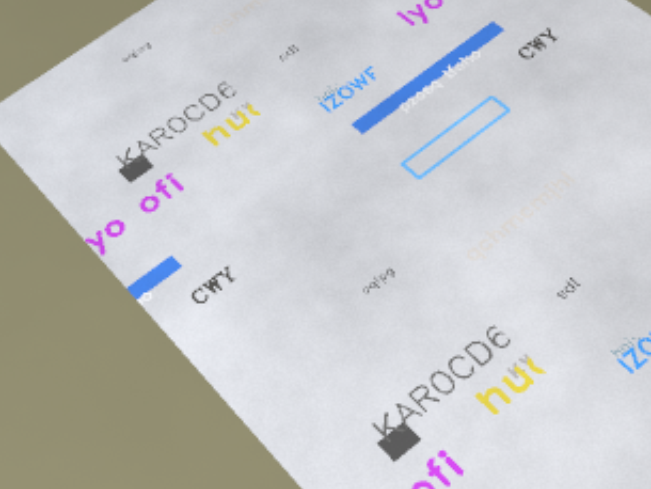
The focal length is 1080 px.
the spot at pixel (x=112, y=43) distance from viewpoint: 44 centimetres
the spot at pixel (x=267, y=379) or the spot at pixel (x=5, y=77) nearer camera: the spot at pixel (x=267, y=379)
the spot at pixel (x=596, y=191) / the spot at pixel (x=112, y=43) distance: 20 centimetres
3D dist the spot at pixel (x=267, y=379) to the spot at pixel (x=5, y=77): 18 centimetres
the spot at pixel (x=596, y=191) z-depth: 36 centimetres
